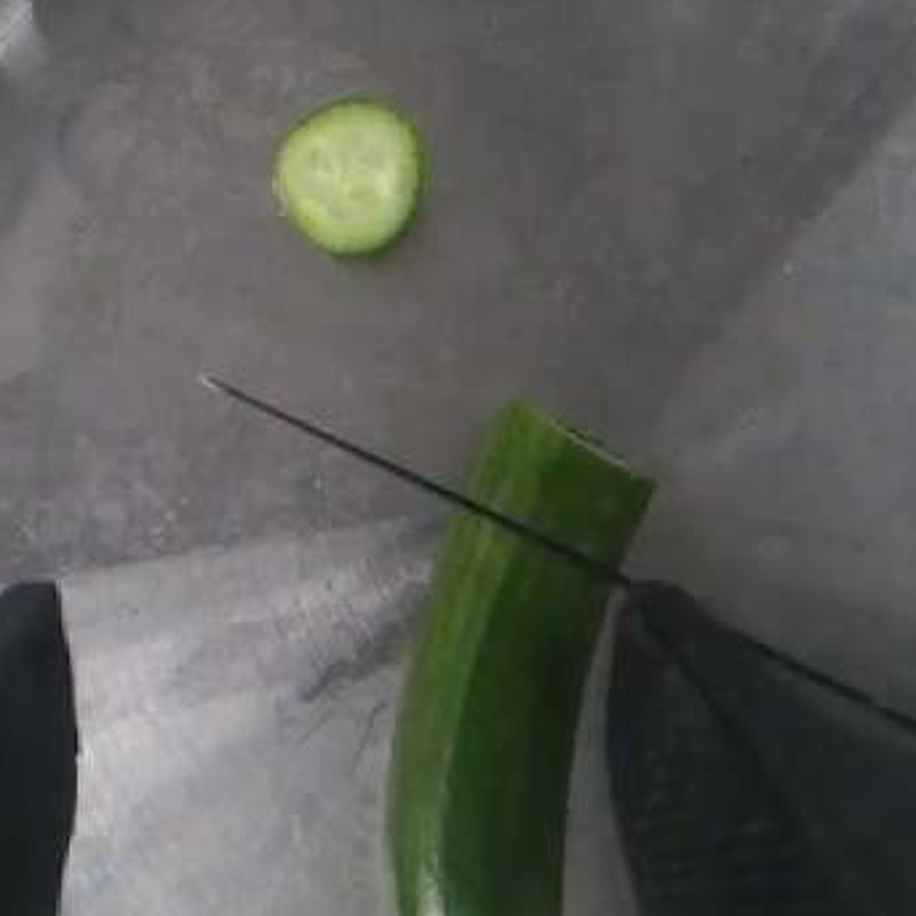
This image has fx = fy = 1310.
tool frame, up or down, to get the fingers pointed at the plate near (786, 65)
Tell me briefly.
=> Move up.
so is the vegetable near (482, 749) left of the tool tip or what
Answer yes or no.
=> No.
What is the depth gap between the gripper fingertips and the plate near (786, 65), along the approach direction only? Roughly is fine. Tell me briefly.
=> Roughly 12 cm ahead of the tips.
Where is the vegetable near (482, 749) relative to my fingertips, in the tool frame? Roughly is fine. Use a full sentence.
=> The gripper should go 2 cm to the right, 4 cm down and 4 cm forward.
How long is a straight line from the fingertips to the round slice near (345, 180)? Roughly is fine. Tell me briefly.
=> The round slice near (345, 180) is 10 cm away.
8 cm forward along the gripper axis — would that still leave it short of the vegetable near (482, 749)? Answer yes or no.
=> No.
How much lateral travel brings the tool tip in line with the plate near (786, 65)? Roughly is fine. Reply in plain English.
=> 7 cm to the right to line up with the plate near (786, 65).
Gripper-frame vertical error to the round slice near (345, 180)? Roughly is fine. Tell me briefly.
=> It's 2 cm up in the gripper's frame.
